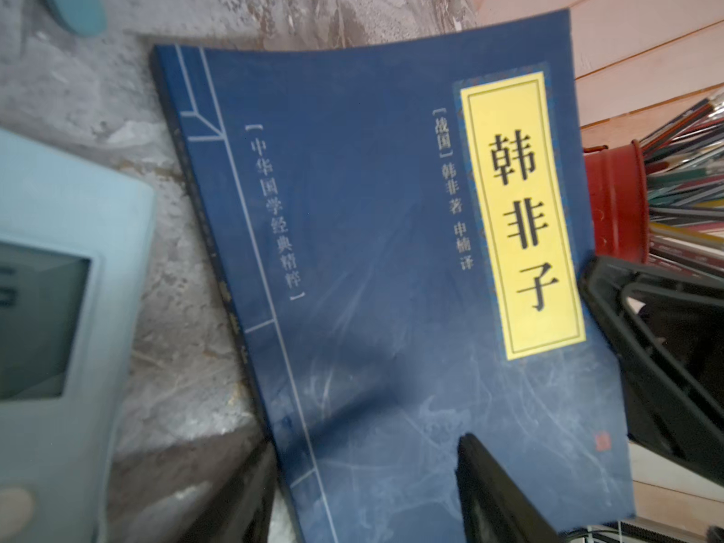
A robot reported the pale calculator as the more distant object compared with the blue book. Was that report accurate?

no

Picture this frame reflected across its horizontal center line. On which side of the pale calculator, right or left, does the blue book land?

right

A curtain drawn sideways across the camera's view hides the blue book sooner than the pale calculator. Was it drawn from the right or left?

right

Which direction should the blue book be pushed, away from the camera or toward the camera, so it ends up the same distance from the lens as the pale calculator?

toward the camera

